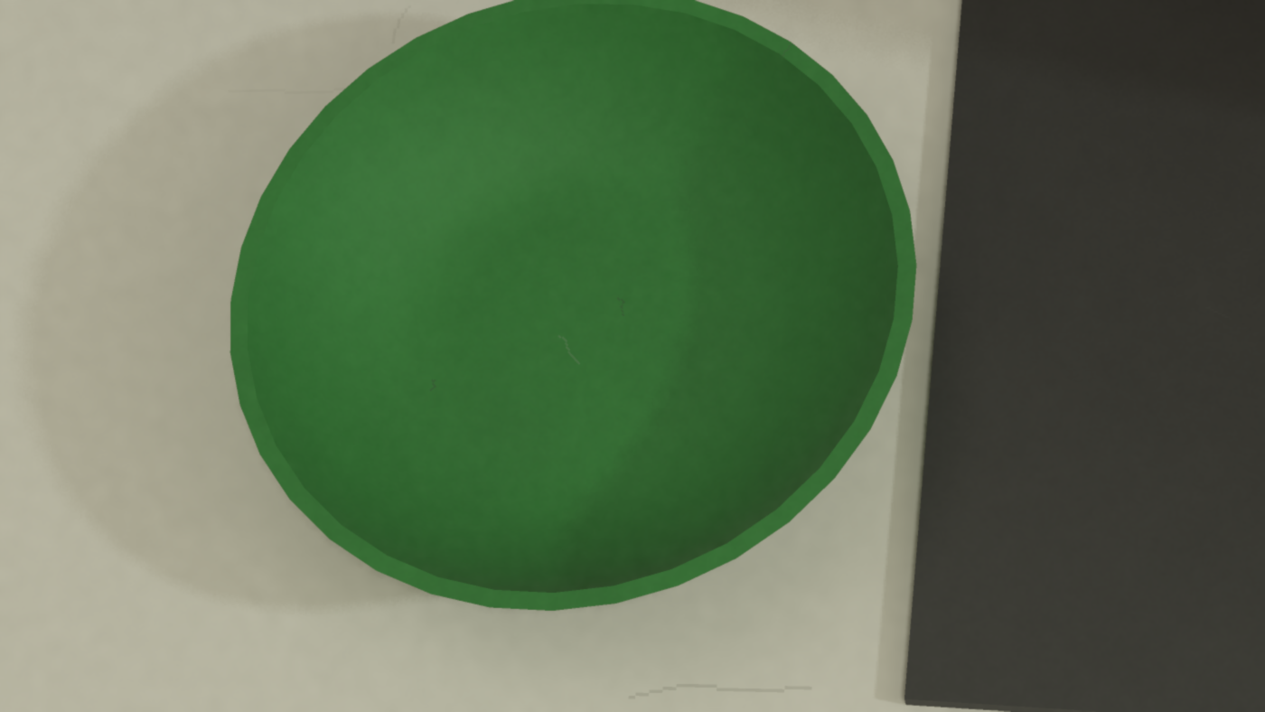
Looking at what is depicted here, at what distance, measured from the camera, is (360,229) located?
1.555 feet

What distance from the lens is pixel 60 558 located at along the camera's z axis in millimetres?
469

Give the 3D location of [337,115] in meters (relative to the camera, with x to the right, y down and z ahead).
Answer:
(-0.051, -0.042, 0.470)

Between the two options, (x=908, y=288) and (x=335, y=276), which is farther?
(x=335, y=276)

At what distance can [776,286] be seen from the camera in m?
0.464

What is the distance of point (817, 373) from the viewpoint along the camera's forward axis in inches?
17.72

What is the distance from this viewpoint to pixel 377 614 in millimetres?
455

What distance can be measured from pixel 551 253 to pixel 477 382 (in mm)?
27

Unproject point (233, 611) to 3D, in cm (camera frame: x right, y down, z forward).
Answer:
(-6.7, 4.3, 45.9)

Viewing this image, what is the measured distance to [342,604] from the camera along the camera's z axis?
0.457 meters

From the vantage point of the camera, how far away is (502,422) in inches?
18.19

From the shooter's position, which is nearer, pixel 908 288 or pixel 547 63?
pixel 908 288

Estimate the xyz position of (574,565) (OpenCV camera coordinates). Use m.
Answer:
(-0.009, 0.034, 0.439)

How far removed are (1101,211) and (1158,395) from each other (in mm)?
36

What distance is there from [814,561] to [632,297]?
0.188ft

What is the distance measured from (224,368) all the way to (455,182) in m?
0.052

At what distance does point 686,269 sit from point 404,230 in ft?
0.165

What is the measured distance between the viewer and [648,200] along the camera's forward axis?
476 millimetres

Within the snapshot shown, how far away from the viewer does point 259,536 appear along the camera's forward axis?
46.5 cm

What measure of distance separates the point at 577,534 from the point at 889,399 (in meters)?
0.057
